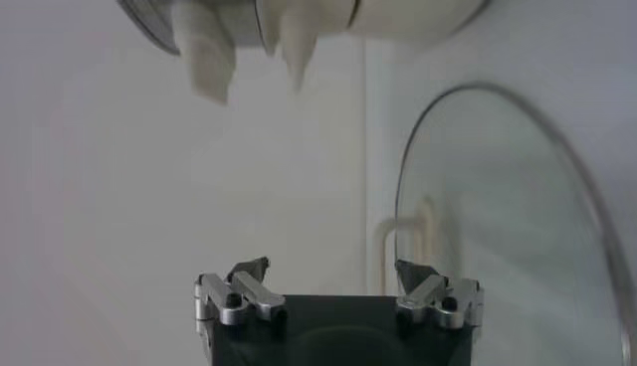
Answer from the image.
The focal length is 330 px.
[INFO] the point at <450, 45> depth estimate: 0.257 meters.
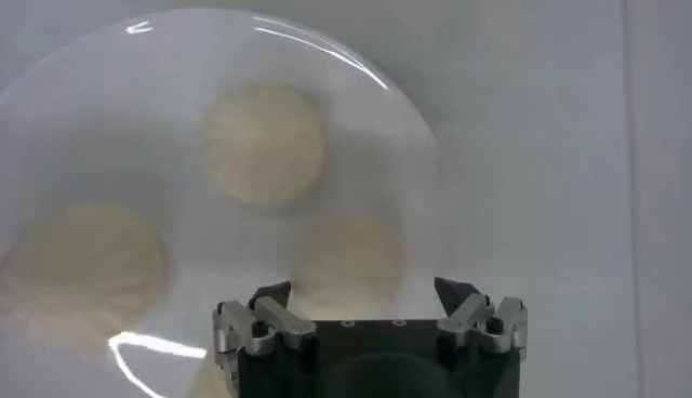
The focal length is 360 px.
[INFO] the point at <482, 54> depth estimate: 0.288 meters.
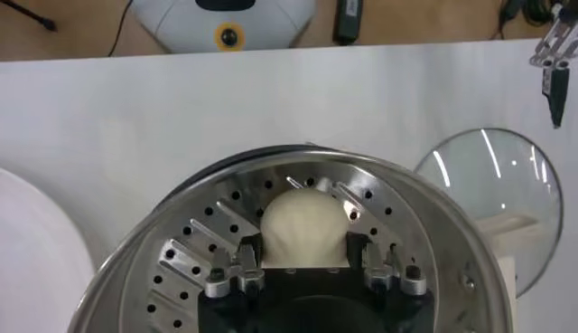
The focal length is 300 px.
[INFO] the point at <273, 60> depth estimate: 0.387 meters.
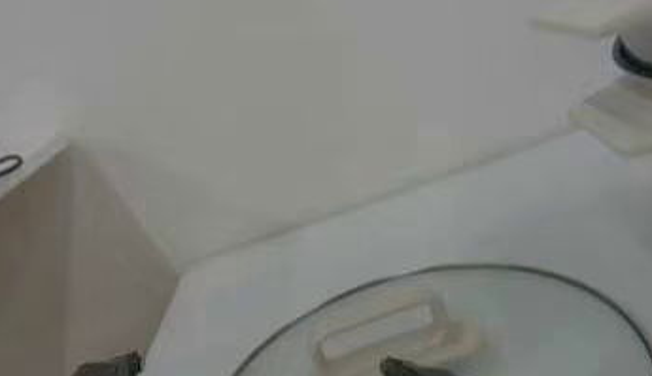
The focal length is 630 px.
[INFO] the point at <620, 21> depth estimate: 0.284 meters.
